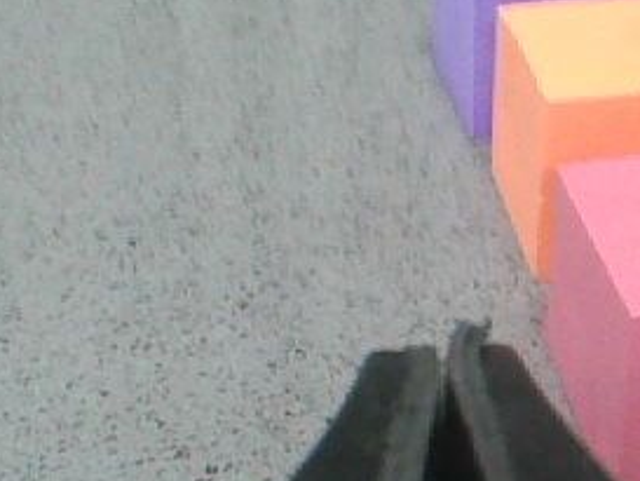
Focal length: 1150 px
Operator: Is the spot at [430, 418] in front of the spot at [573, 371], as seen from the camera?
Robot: yes
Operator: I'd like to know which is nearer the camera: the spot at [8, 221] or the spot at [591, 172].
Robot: the spot at [591, 172]
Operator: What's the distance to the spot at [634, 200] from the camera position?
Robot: 27 cm
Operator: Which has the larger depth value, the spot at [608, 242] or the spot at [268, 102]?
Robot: the spot at [268, 102]
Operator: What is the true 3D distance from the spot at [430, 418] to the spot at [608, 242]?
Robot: 16 cm
